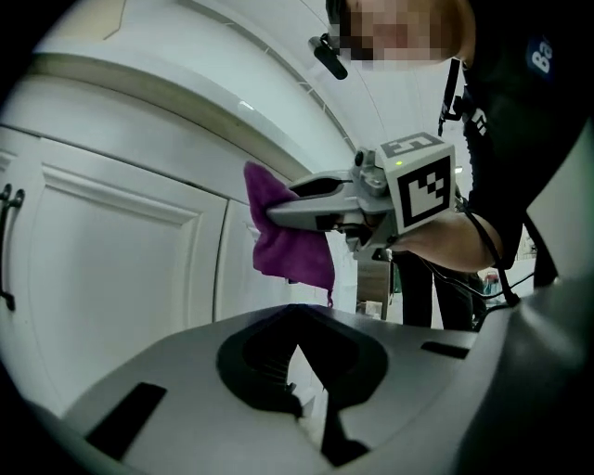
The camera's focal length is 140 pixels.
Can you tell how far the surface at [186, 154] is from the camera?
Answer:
~13.5 cm.
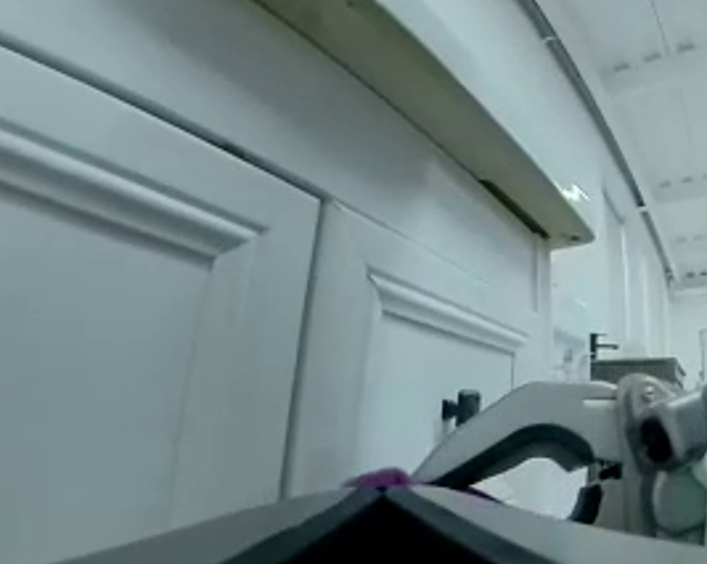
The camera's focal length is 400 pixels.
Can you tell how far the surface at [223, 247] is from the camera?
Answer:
~16.9 cm.
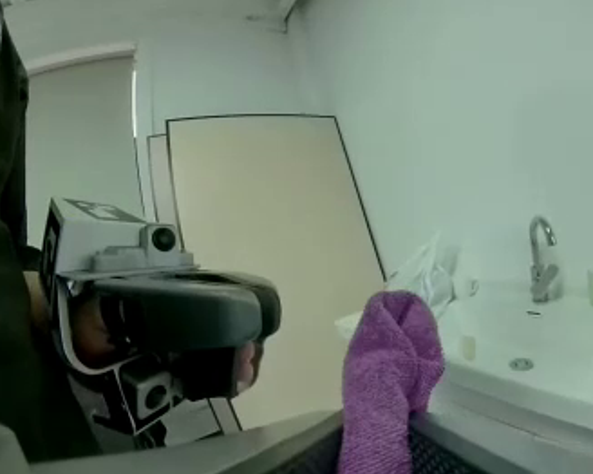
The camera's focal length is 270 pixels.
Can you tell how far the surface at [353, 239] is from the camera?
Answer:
~143.4 cm.
